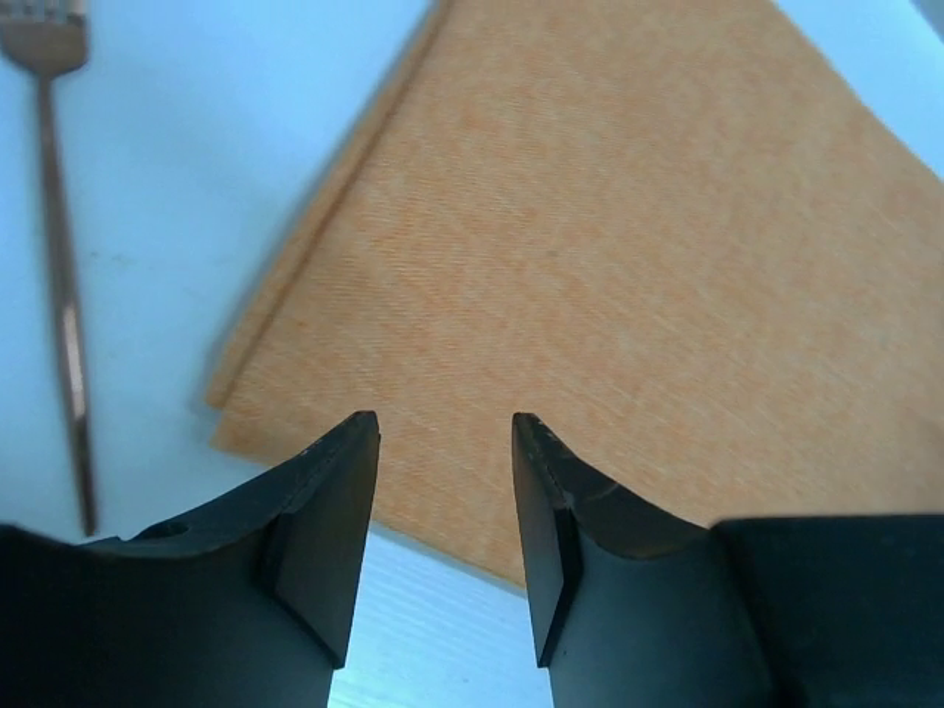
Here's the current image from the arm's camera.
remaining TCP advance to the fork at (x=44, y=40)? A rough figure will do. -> 0.12 metres.
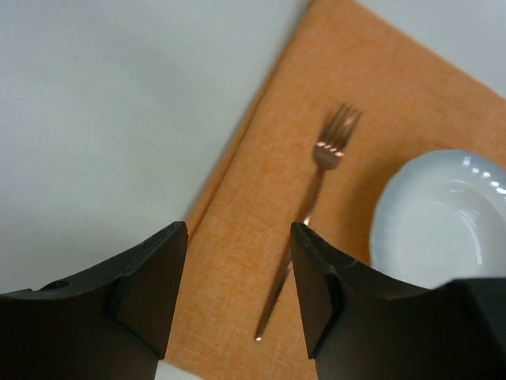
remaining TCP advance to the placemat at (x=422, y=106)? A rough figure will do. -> 0.18 metres.
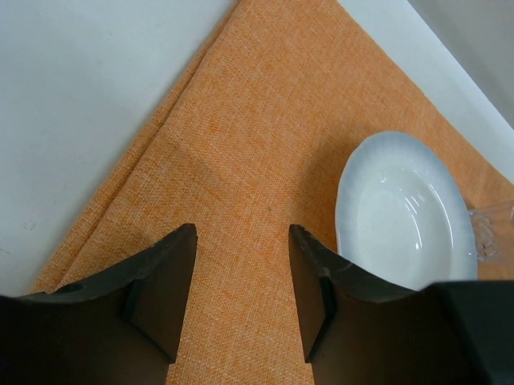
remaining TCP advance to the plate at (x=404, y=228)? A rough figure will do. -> 0.08 metres.
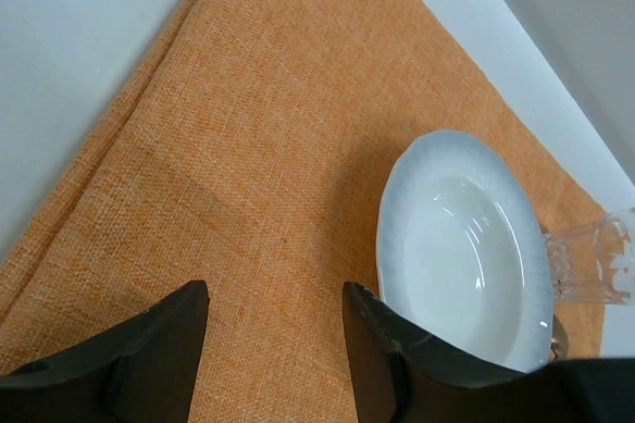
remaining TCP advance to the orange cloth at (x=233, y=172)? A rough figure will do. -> 0.07 metres.
